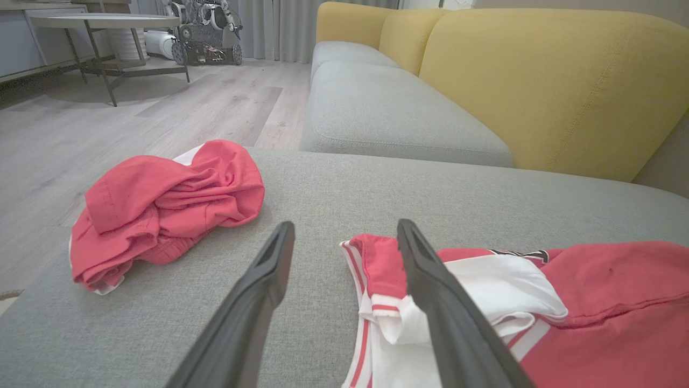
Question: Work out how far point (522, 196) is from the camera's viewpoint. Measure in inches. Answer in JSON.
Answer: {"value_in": 15.4}

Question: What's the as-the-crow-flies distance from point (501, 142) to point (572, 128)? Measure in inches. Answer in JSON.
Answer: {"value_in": 6.2}

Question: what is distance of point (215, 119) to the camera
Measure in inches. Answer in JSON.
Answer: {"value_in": 60.2}

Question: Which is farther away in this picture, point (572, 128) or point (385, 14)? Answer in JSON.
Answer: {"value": "point (385, 14)"}

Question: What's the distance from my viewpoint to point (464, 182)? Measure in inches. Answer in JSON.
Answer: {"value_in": 16.2}

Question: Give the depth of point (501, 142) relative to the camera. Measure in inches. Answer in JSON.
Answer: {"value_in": 28.4}

